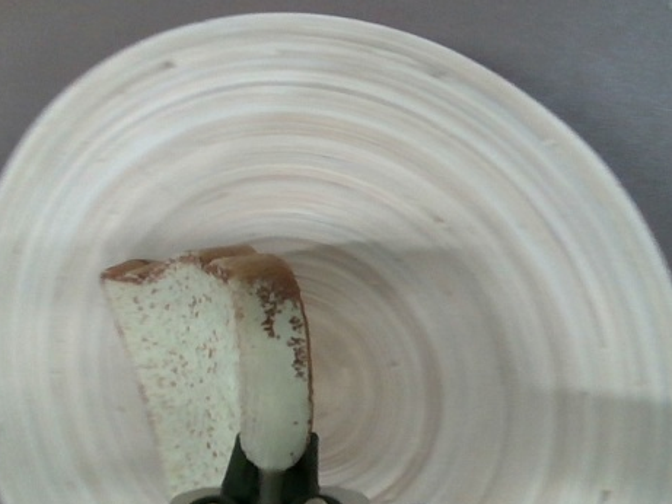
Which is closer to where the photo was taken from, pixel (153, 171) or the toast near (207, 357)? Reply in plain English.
The toast near (207, 357) is in front.
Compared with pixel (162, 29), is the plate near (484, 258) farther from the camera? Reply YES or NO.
NO.
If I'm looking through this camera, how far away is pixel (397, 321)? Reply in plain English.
About 22.8 cm.
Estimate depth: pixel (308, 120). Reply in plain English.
Looks like 21.6 cm.
